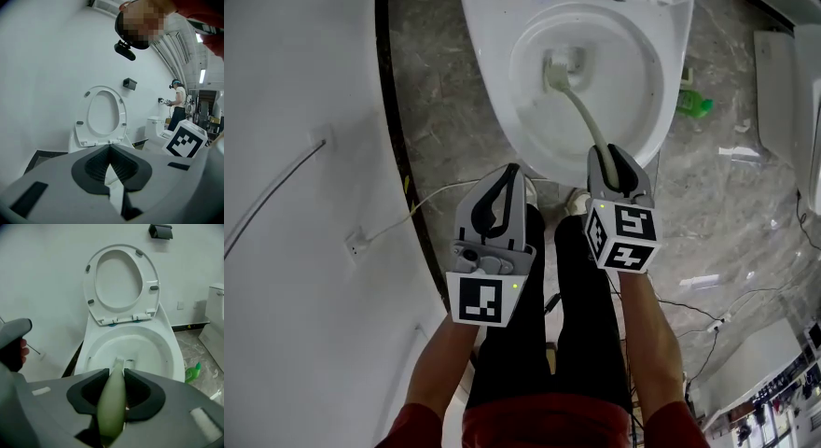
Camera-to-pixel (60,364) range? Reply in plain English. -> From the viewpoint of this photo, pixel (60,364) is 24.1 in away.
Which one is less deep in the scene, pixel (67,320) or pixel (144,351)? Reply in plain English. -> Between pixel (67,320) and pixel (144,351), the one more in the foreground is pixel (144,351).
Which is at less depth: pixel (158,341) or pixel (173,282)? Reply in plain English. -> Of pixel (158,341) and pixel (173,282), the camera is closer to pixel (158,341).
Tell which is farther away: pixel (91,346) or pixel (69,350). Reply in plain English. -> Comparing pixel (91,346) with pixel (69,350), the object at greater depth is pixel (69,350).
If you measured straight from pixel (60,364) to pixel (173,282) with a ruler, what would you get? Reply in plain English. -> The 3D distance between pixel (60,364) and pixel (173,282) comes to 53.0 in.
